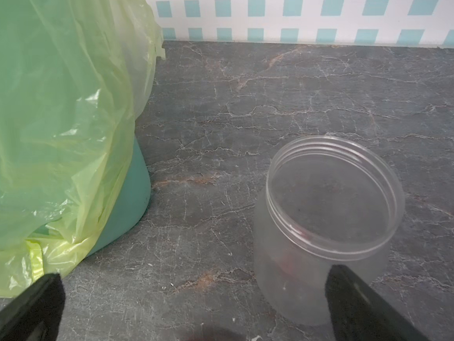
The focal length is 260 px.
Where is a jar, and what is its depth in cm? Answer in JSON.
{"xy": [302, 232], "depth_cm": 12.3}
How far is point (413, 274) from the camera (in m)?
0.21
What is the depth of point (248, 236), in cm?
25.4
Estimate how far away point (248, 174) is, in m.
0.30
